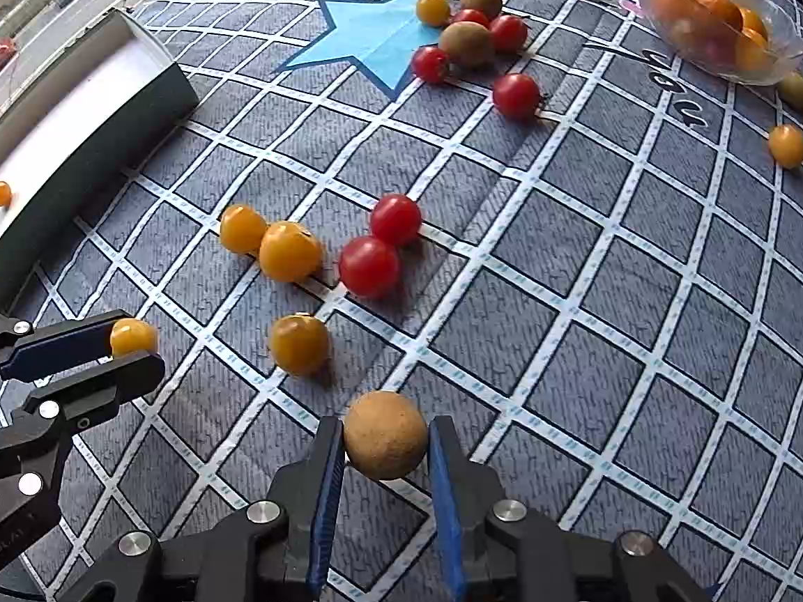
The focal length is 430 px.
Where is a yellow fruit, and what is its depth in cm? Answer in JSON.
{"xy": [240, 226], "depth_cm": 17.0}
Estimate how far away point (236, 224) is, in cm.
16.9
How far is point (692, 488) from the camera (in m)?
0.12
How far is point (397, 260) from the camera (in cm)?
15.3
